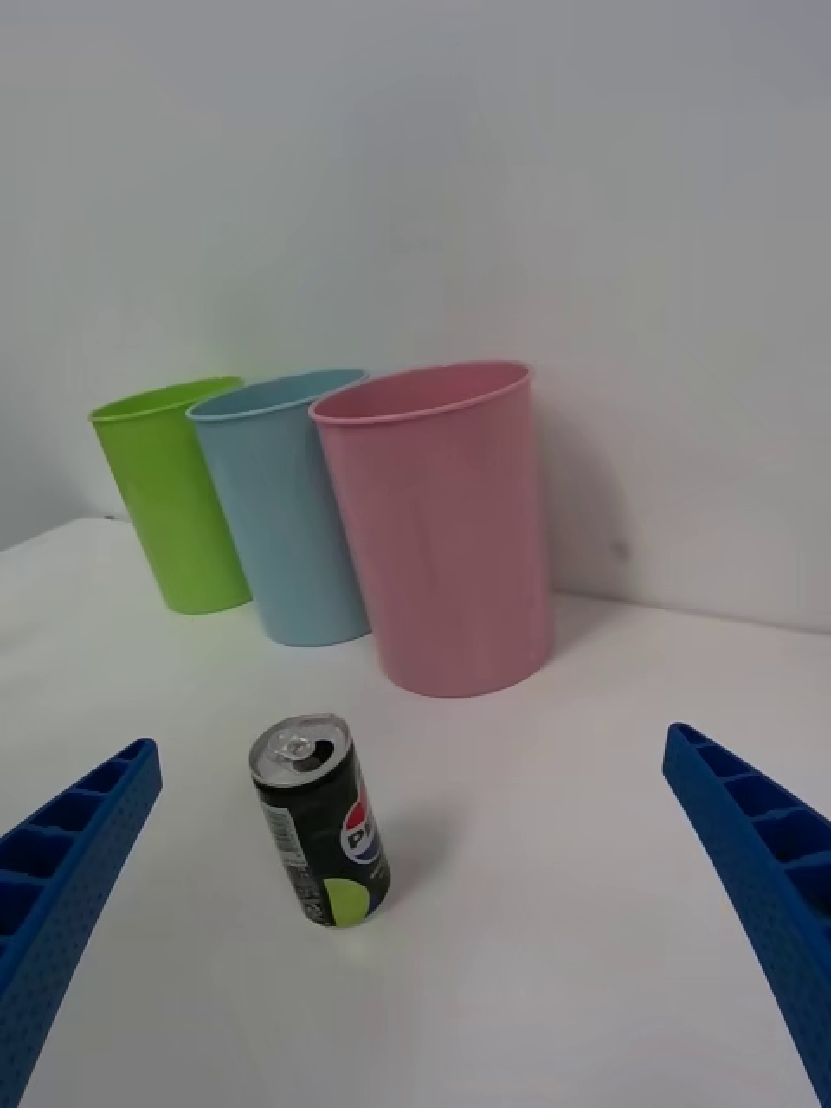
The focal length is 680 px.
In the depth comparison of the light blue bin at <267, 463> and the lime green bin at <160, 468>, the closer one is the light blue bin.
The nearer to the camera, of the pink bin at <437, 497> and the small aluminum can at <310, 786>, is the small aluminum can.
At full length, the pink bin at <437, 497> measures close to 26.7 cm.
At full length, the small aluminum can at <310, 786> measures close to 11.5 cm.
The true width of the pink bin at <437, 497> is 14.0 cm.
